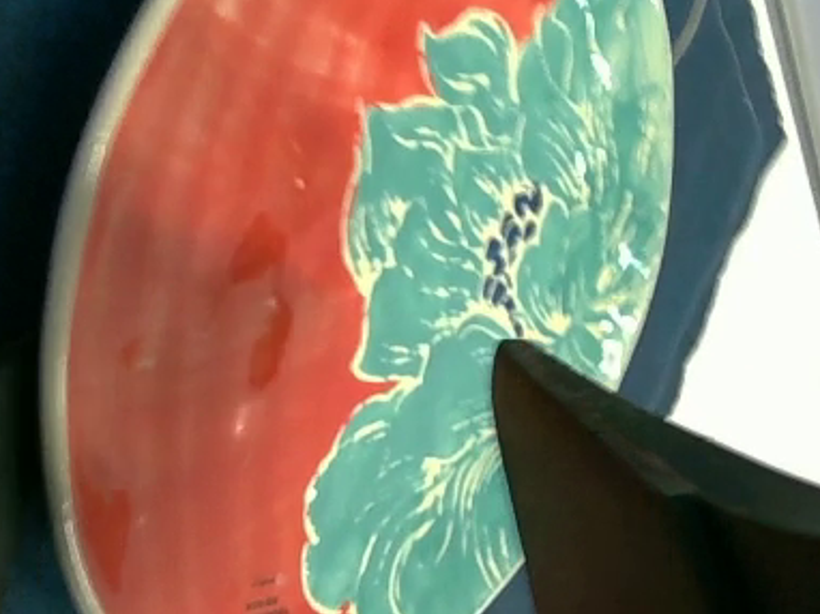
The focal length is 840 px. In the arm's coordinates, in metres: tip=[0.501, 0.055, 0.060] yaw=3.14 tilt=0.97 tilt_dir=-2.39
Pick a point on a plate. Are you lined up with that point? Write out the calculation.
Plate: at (376, 157)
Spot straight below the gripper: (204, 327)
Gap right in the picture: about 0.052 m
Gap up in the picture: about 0.027 m
Picture right, in the arm's axes = (cos(yaw), sin(yaw)) = (cos(3.14), sin(3.14)) = (-1.000, 0.002)
Picture up, in the arm's axes = (-sin(yaw), cos(yaw)) = (-0.002, -1.000)
Move = gap right * picture right + gap up * picture up = 0.052 * (-1.000, 0.002) + 0.027 * (-0.002, -1.000) = (-0.052, -0.027) m
Target = tip + move = (0.501, 0.055) + (-0.052, -0.027) = (0.449, 0.028) m
Length of the move = sqrt((-0.052)^2 + (-0.027)^2) = 0.059 m
Lined up (within 0.02 m)? 0.059 >= 0.02, so no
